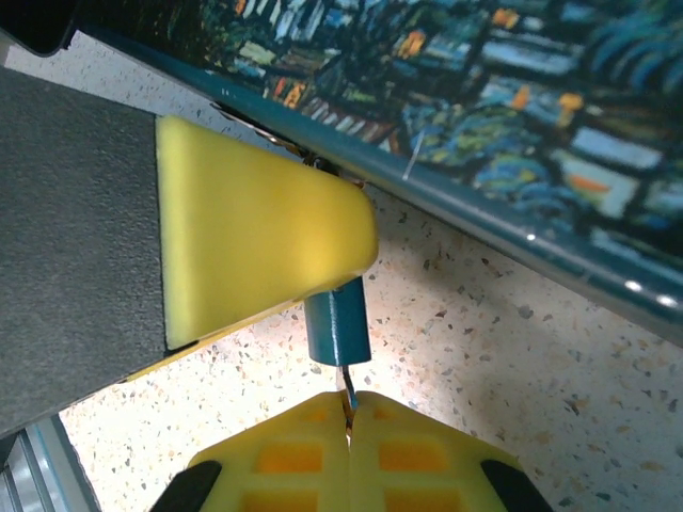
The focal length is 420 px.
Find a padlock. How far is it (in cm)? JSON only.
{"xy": [338, 325], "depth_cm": 8.6}
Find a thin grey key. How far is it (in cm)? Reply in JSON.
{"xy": [347, 387], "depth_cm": 8.7}
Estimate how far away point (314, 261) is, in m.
0.071
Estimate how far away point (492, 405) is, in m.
0.110
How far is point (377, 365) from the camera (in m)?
0.131
